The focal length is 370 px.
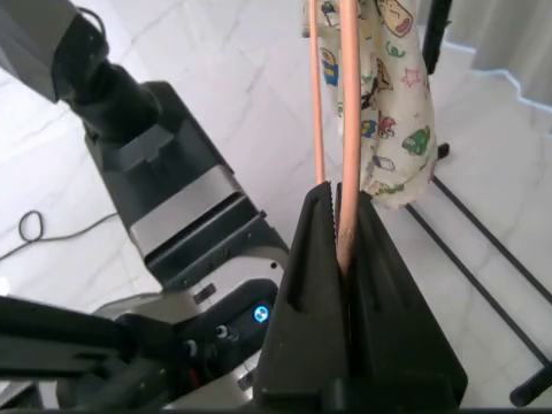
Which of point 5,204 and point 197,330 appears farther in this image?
point 5,204

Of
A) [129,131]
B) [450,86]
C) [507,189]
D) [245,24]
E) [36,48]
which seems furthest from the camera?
[245,24]

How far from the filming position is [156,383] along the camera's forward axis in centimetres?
30.8

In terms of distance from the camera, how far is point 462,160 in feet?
4.179

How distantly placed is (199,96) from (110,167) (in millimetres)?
1187

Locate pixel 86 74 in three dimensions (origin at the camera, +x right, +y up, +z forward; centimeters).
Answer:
(-21.3, 15.0, 43.1)

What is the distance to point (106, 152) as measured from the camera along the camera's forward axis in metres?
0.526

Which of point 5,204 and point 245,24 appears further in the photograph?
point 245,24

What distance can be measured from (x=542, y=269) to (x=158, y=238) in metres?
1.121

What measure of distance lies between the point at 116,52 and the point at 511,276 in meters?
1.949

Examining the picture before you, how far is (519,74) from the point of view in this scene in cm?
135.4

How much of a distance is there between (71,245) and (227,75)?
934mm

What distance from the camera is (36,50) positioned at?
1.254 feet

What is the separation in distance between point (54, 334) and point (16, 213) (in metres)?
1.505

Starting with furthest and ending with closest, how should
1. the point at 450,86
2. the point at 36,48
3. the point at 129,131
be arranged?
the point at 450,86
the point at 129,131
the point at 36,48

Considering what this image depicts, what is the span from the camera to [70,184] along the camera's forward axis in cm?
147.2

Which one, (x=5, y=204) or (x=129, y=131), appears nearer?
(x=129, y=131)

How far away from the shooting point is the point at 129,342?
10.98 inches

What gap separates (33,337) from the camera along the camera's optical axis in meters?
0.205

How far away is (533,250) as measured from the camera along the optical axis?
1077 millimetres

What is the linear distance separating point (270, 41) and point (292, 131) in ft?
1.845

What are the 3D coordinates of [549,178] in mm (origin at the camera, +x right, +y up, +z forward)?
(929, 96, 1180)

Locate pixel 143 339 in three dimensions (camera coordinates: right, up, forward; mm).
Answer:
(-101, -102, 290)
